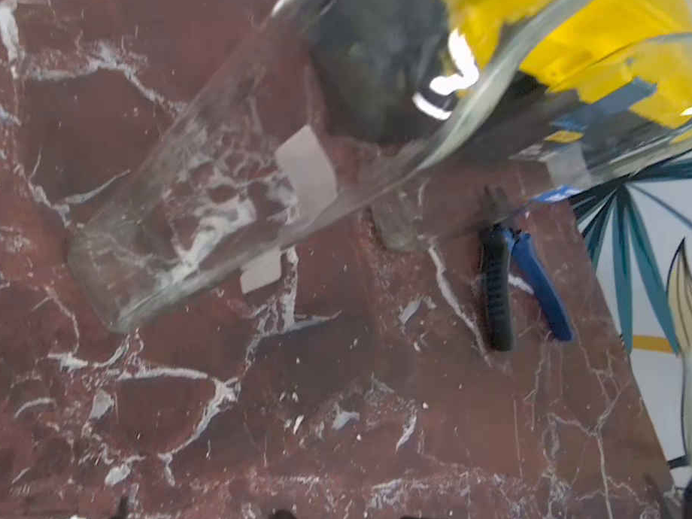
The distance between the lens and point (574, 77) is 346 mm.
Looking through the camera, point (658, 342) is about 715 mm away.
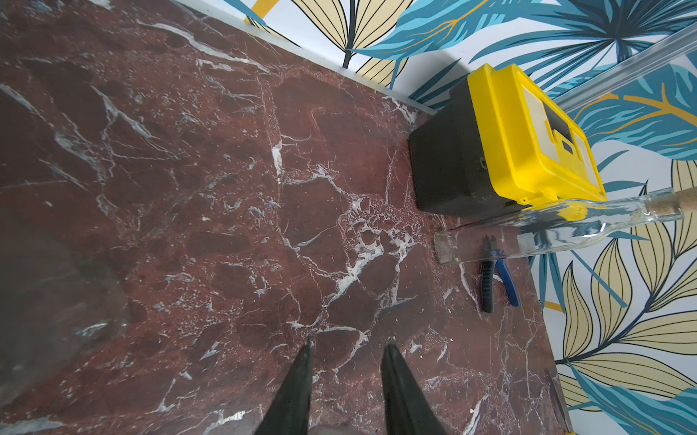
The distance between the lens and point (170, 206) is 223 mm.
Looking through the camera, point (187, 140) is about 244 mm away.
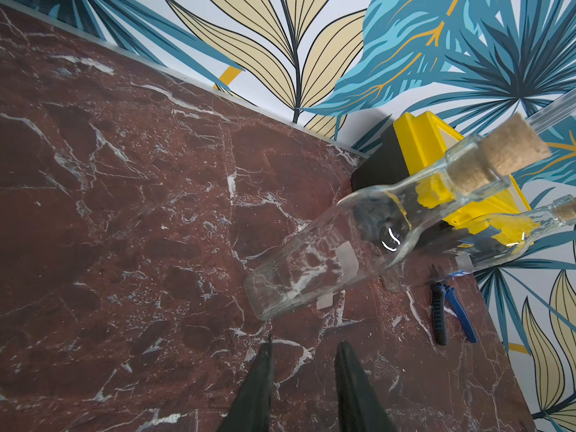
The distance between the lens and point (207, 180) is 333 mm.
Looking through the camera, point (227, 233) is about 315 mm away.
